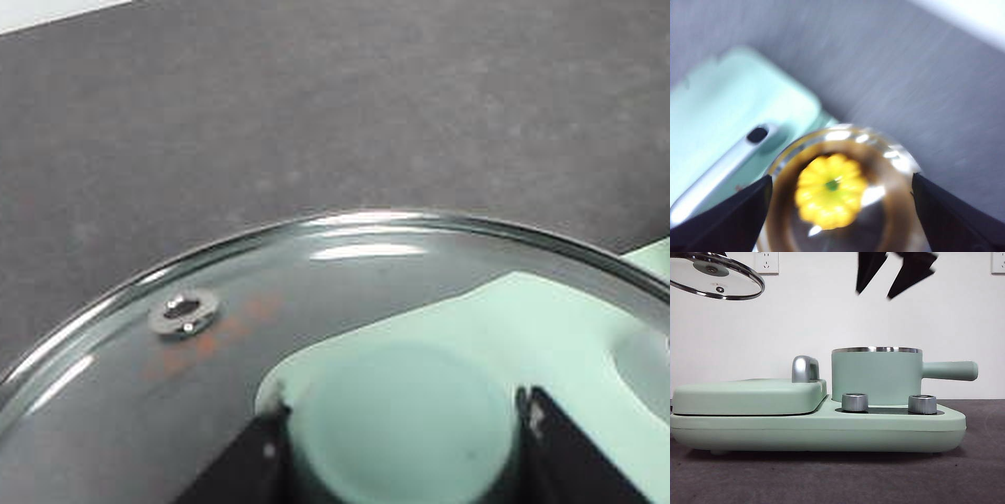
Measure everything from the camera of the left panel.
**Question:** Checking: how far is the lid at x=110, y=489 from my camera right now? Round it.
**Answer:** Close to 16cm.

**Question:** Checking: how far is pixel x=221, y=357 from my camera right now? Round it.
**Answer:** Close to 18cm.

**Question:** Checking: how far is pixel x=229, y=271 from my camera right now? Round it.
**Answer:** Close to 19cm.

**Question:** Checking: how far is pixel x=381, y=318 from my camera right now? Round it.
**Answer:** Close to 18cm.

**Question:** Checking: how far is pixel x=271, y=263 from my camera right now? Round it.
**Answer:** Close to 19cm.

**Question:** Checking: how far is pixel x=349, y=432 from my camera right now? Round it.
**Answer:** Close to 11cm.

